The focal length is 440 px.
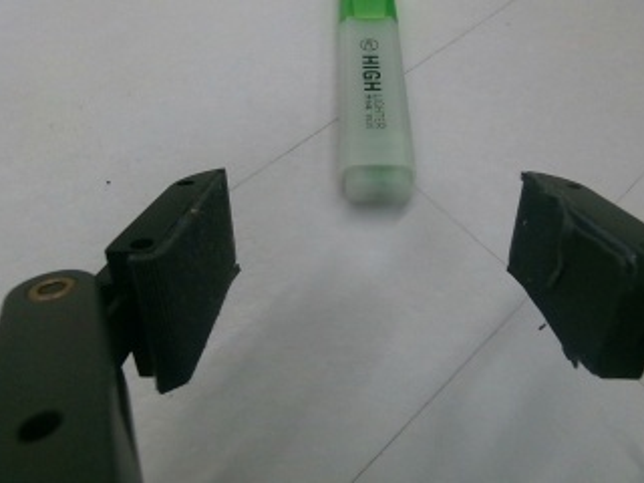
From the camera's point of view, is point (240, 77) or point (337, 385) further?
point (240, 77)

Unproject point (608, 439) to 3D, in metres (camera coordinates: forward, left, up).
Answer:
(0.113, -0.078, -0.054)

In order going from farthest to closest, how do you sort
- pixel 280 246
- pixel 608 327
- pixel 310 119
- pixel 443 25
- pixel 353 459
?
pixel 443 25 > pixel 310 119 > pixel 280 246 > pixel 353 459 > pixel 608 327

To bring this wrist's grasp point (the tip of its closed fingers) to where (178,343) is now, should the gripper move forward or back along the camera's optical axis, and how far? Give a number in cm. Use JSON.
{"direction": "back", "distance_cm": 2.6}

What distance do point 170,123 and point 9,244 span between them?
2.64 inches

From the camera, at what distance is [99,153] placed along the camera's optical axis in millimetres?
162

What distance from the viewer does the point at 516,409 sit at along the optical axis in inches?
4.63

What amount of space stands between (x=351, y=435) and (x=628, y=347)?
0.071 meters

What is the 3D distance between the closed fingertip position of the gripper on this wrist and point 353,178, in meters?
0.038

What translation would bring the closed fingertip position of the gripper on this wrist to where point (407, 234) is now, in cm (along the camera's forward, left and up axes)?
(3.6, -1.8, -0.2)

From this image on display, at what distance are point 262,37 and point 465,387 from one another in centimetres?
16.1

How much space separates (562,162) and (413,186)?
0.187 feet

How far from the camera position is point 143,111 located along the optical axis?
171 mm

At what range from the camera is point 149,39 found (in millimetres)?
190

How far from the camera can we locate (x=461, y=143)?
160mm

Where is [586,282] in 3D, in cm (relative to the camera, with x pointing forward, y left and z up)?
(7.9, -5.0, -0.8)

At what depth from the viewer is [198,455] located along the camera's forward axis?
0.115 metres

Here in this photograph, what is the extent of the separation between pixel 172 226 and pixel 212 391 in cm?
6.0

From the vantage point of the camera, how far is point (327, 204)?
150 millimetres

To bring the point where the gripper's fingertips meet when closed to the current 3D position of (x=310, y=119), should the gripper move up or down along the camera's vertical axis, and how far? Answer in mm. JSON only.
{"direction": "up", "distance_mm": 42}

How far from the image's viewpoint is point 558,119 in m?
0.165

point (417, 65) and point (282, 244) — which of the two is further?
point (417, 65)

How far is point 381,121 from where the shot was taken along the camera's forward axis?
14.9 centimetres

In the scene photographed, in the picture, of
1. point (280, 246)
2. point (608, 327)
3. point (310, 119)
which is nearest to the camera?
point (608, 327)

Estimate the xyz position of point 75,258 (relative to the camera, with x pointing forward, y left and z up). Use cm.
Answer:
(14.3, 7.9, -0.5)

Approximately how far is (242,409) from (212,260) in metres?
0.047

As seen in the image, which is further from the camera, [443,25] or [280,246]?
[443,25]
